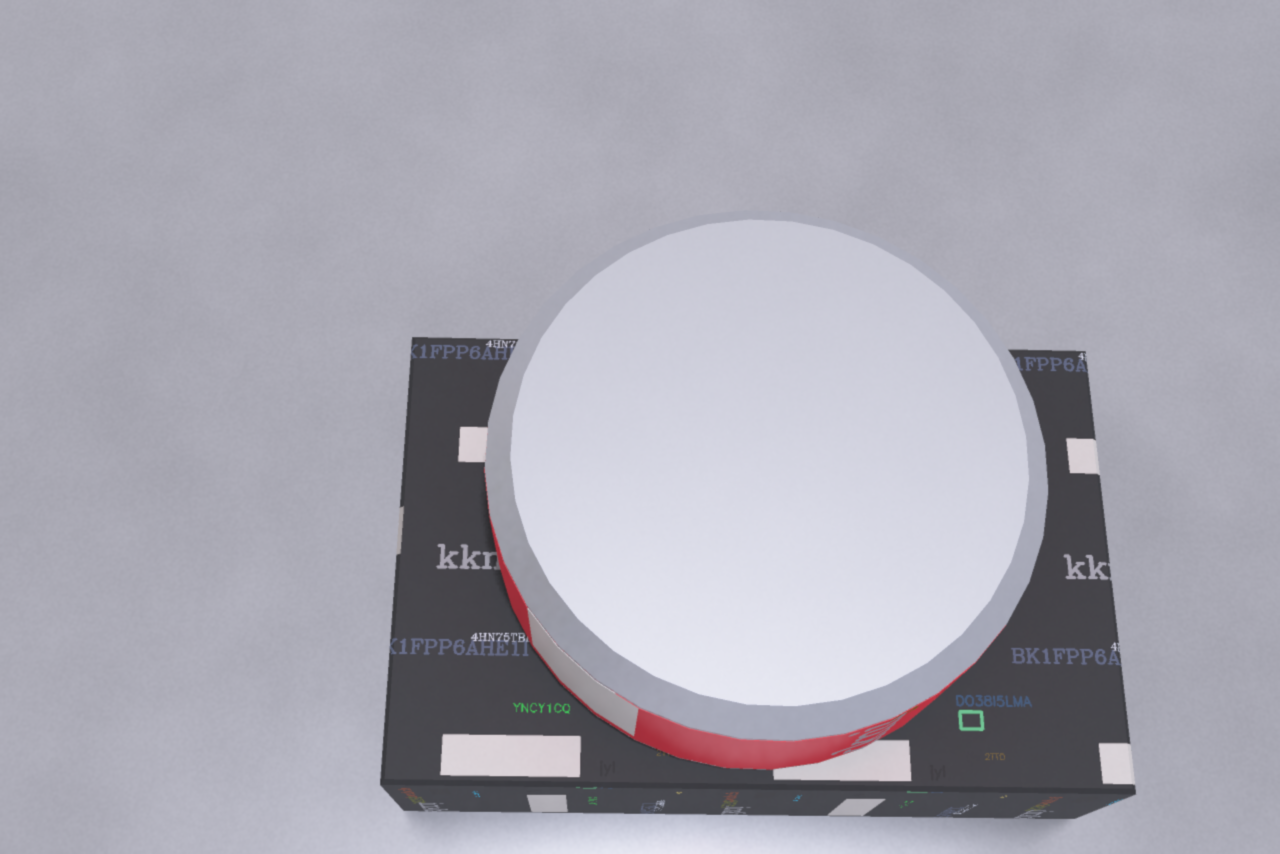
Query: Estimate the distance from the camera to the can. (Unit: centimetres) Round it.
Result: The can sits about 22 cm away.
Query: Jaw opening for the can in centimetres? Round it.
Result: Somewhere near 9 cm.
